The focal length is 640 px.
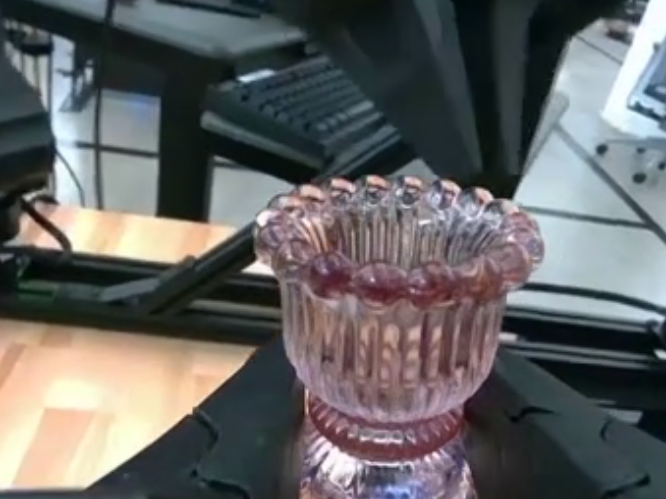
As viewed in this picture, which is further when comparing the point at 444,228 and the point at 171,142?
the point at 171,142

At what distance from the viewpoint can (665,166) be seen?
367.1 centimetres

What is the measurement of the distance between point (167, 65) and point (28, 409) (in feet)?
1.492

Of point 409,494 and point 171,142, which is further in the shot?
point 171,142

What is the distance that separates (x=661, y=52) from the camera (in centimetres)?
349.3

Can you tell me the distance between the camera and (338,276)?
0.081m

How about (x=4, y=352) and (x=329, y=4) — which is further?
(x=4, y=352)

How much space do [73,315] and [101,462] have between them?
141mm

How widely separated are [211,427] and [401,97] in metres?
0.143

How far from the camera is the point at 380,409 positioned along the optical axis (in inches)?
3.49

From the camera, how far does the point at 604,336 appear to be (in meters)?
0.570

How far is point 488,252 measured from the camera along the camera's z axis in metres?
0.091

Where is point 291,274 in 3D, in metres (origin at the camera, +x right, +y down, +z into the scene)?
(-0.005, 0.003, 0.084)

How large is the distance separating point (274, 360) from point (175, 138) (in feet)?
2.373

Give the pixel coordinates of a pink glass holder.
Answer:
(397, 287)

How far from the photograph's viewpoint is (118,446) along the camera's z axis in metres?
0.415

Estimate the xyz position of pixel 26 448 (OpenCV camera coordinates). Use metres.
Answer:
(-0.195, 0.127, 0.398)

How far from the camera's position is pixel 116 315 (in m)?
0.502
